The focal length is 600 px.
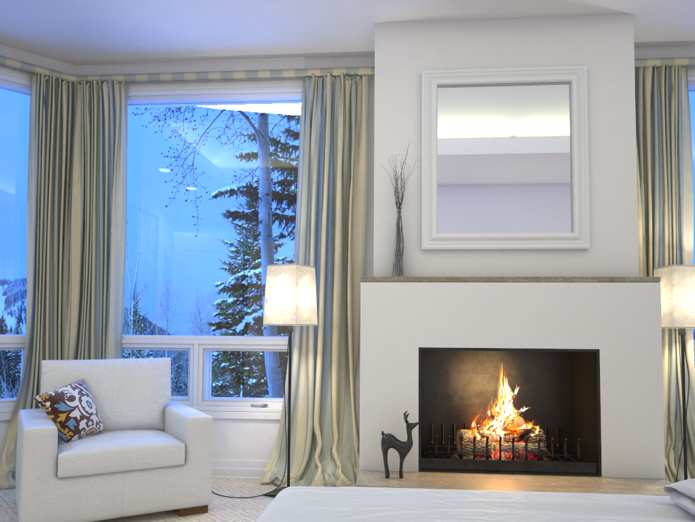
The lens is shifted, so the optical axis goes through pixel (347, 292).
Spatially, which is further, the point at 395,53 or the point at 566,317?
the point at 395,53

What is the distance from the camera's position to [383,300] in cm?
302

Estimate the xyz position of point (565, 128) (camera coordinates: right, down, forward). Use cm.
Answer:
(112, -84, 308)

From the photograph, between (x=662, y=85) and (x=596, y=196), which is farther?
(x=662, y=85)

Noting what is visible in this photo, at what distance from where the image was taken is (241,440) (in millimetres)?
3531

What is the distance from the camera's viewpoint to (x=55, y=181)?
3609mm

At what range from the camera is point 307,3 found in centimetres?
302

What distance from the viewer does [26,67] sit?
11.5 ft

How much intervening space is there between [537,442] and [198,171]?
2.53m

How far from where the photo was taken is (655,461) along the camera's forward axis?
2.86 metres

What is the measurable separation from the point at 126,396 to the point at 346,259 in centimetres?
140

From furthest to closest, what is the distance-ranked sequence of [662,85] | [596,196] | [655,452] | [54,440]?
1. [662,85]
2. [596,196]
3. [655,452]
4. [54,440]

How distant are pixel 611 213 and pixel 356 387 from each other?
65.4 inches

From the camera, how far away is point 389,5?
3.04m

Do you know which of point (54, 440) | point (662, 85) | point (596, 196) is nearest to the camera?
point (54, 440)

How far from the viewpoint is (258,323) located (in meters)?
3.64

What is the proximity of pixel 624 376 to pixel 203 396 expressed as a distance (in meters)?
2.31

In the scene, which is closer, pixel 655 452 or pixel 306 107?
pixel 655 452

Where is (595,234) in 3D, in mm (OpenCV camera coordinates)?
(1258, -300, 3049)

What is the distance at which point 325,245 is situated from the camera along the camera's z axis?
11.3 ft

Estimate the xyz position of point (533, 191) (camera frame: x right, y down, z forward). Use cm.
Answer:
(95, -52, 308)

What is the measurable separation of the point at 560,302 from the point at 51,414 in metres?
2.44

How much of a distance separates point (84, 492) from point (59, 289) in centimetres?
148
